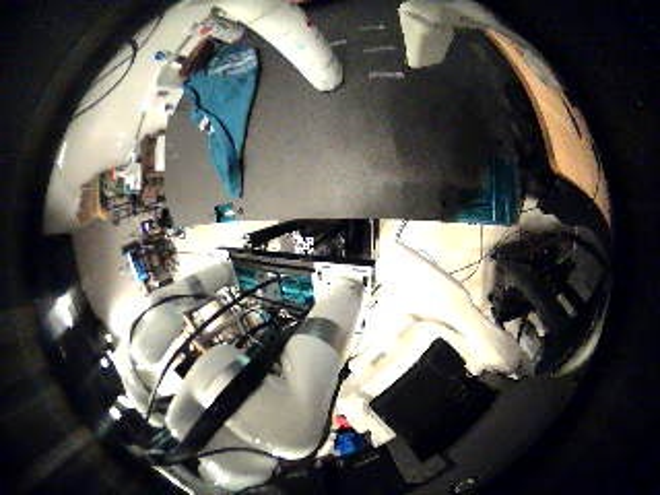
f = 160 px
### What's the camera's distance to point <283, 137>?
226 millimetres

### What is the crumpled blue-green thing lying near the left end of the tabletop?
It looks like a piece of cloth.

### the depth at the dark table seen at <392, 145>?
171 millimetres

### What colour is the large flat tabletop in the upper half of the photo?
Dark grey

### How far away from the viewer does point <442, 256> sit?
822 millimetres

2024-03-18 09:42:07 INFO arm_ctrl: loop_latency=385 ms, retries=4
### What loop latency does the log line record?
The log line records a loop latency of 385 ms.

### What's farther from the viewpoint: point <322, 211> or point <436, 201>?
point <322, 211>

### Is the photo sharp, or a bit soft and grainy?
A bit soft and grainy

